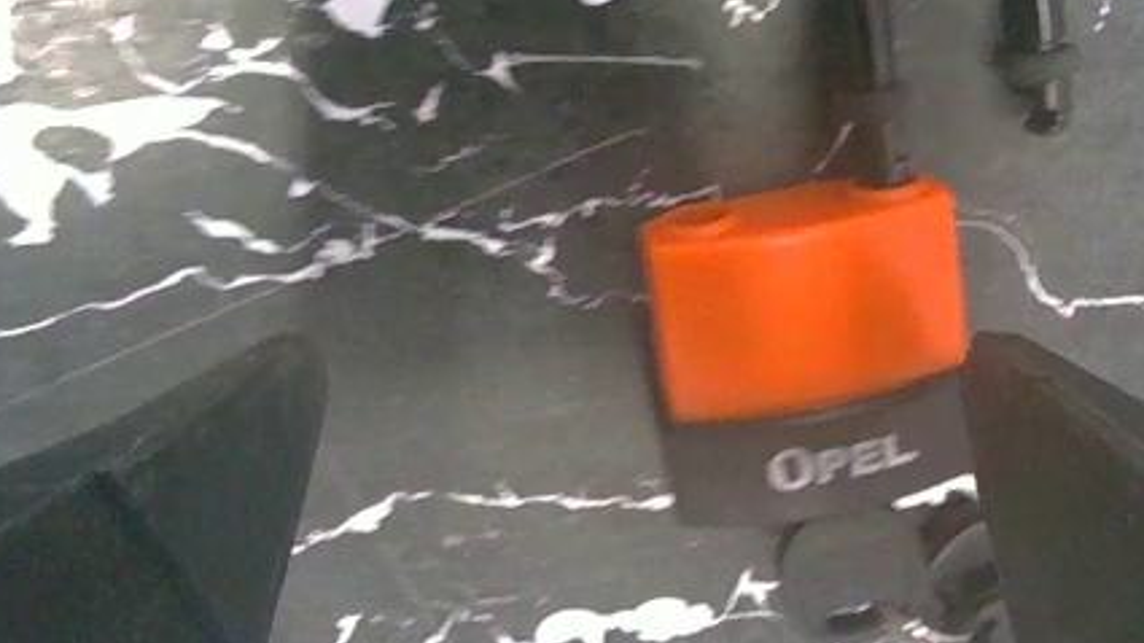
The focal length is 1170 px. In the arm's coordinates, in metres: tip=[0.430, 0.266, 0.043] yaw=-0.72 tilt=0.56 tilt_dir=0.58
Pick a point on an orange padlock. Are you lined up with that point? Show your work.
Orange padlock: at (800, 273)
Where the gripper would land: (576, 280)
Gap right in the image ≈ 0.027 m
Gap up in the image ≈ 0.007 m
Image right, in the arm's axes = (cos(yaw), sin(yaw)) = (cos(-0.72), sin(-0.72)) = (0.752, -0.659)
Image up, in the arm's axes = (-sin(yaw), cos(yaw)) = (0.659, 0.752)
Move = gap right × image right + gap up × image up = 0.027 × (0.752, -0.659) + 0.007 × (0.659, 0.752) = (0.025, -0.013) m
Goal = tip + move = (0.430, 0.266) + (0.025, -0.013) = (0.455, 0.253) m
Length of the move = √(0.025² + (-0.013)²) = 0.028 m
Lined up (within 0.02 m)? 0.028 ≥ 0.02, so no
